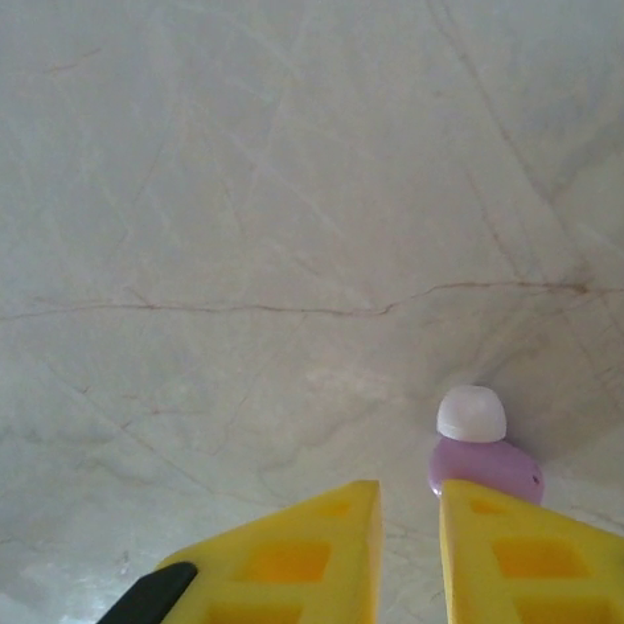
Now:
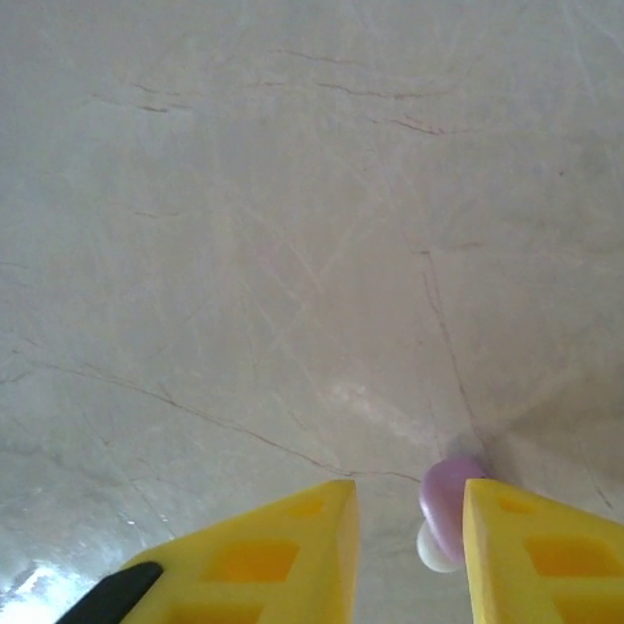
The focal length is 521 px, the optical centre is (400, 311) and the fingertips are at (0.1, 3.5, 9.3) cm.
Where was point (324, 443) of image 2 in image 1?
[345, 282]
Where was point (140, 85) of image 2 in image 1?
out of view
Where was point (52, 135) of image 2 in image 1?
out of view
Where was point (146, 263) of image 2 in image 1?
[75, 135]
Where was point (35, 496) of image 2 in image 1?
[19, 491]
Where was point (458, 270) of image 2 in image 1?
out of view
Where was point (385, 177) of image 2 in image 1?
out of view
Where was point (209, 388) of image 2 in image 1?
[189, 267]
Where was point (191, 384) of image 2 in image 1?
[165, 272]
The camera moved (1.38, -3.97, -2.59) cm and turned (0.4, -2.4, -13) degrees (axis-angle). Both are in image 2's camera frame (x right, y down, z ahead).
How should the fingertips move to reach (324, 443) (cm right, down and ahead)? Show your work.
Match in image 1: (345, 282)
Lens distortion: small
With the camera's turn undone = (345, 282) rotated by (-0.4, 2.4, 13) degrees = (374, 277)
Shift in y = 277 − 443 = -166 px
Pixels from centre = 277 − 311 = -34 px
Depth = (focal length × move down − pixels from centre × move ahead) / shift = (521 × (-3.97) − (-34) × (-2.59)) / (-166) = (-2068.37 − 88.06) / (-166) = -2156.43 / (-166) = 13.0 cm
Right of the camera = (x − centre x) × depth / focal length = (324 − 400) × 13.0 / 521 = -1.9 cm
Down from the camera = (y − centre y) × depth / focal length = (443 − 311) × 13.0 / 521 = 3.3 cm
From the fingertips = (right, down, depth) − fingertips = (-1.9, 3.3, 13.0) − (0.1, 3.5, 9.3) = (-2.0, -0.2, 3.7) cm
Would the fingertips close on that exact spot? no
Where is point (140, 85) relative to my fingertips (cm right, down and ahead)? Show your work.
Match in image 1: out of view, so can't triangulate
Depth by eye ≈ 12.9 cm
Right of the camera = (x − centre x) × depth / focal length = (140 − 400) × 12.9 / 521 = -6.4 cm
Down from the camera = (y − centre y) × depth / focal length = (85 − 311) × 12.9 / 521 = -5.6 cm
From the fingertips = (right, down, depth) − fingertips = (-6.4, -5.6, 12.9) − (0.1, 3.5, 9.3) = (-6.5, -9.1, 3.6) cm
Would the fingertips close on that exact spot? no
